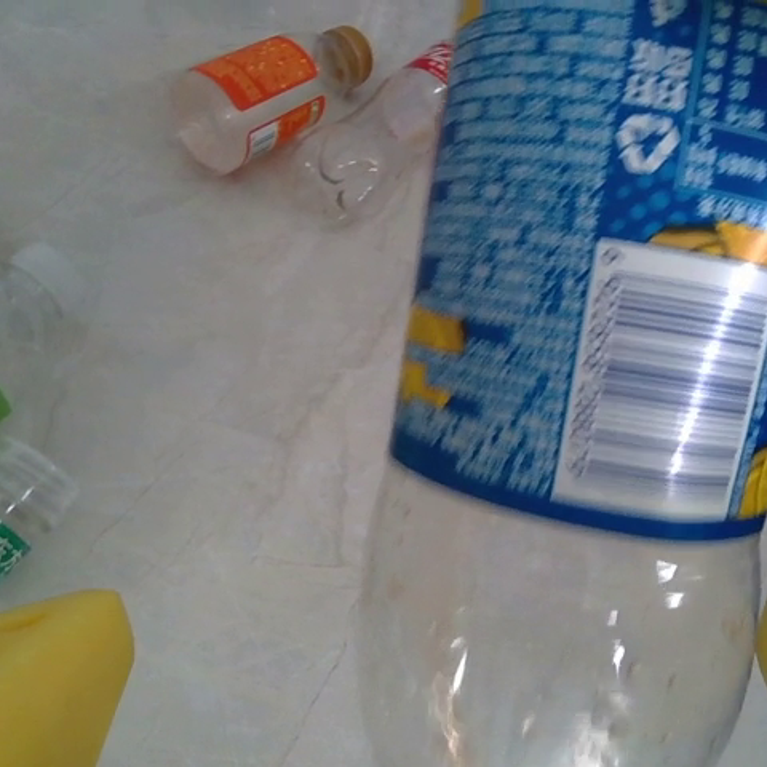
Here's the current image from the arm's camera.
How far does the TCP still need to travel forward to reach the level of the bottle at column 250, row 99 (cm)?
Around 32 centimetres forward.
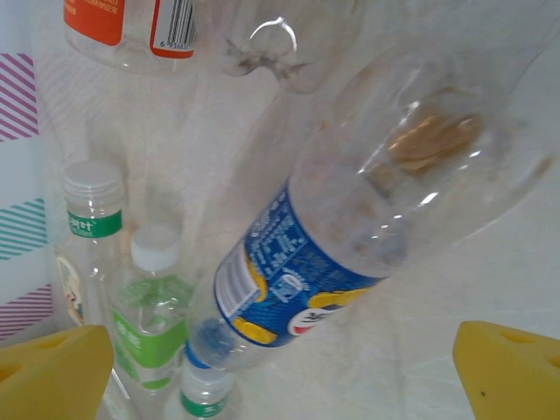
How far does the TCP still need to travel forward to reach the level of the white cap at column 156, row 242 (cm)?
Around 13 centimetres forward.
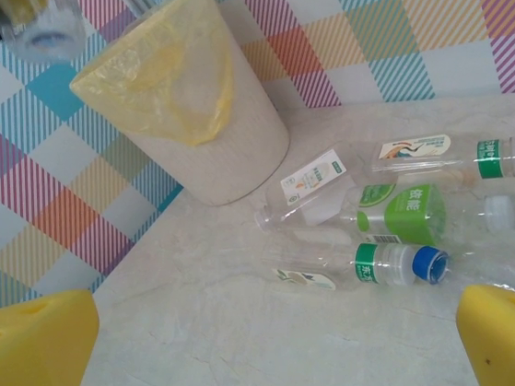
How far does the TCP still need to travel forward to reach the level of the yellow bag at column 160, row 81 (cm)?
Around 41 centimetres forward.
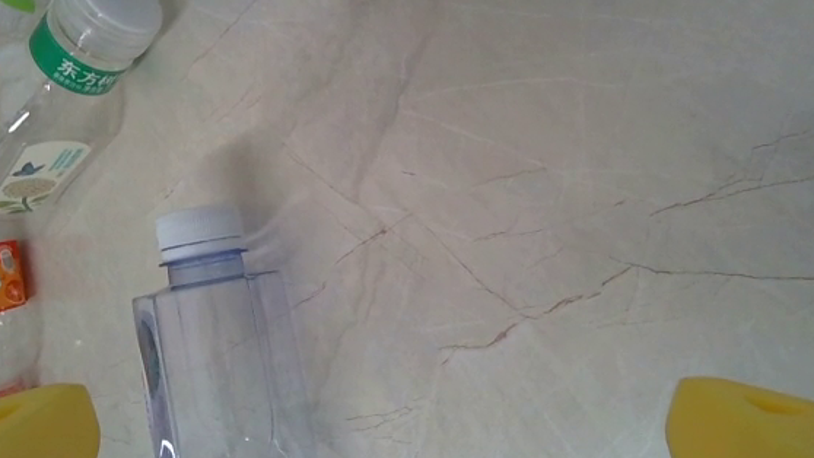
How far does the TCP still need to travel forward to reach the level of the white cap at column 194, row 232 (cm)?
Around 11 centimetres forward.
